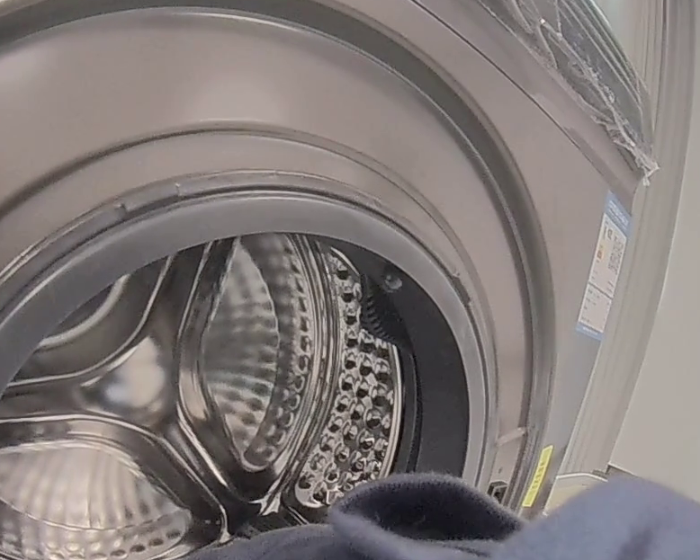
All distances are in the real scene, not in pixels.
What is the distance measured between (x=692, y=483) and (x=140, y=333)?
254.6cm

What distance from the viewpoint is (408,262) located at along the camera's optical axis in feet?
0.734

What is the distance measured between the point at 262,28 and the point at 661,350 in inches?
102.46

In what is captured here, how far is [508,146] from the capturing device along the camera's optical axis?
256 millimetres

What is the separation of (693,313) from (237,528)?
2457 millimetres

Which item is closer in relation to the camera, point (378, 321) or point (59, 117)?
point (59, 117)

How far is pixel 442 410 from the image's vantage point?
29.3 centimetres

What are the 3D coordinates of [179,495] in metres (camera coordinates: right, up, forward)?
(-0.193, -0.234, 0.460)

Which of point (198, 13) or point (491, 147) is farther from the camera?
point (491, 147)

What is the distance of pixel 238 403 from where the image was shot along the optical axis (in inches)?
20.19

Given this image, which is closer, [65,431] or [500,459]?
[500,459]

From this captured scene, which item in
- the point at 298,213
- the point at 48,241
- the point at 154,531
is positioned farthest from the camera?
the point at 154,531

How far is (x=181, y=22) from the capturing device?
15.1 centimetres

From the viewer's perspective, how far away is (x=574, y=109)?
0.293m

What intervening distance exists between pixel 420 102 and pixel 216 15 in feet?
0.326

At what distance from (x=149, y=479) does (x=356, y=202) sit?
398 millimetres

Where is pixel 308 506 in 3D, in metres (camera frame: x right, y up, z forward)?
(-0.050, -0.275, 0.523)

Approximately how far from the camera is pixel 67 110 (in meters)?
0.134

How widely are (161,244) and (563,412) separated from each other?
1.088ft

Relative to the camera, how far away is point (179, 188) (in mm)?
155

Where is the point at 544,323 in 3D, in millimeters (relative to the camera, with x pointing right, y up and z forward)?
(133, -24, 312)

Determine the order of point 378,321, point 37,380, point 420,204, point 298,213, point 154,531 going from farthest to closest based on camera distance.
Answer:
point 154,531 → point 37,380 → point 378,321 → point 420,204 → point 298,213

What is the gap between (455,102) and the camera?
23.0 cm
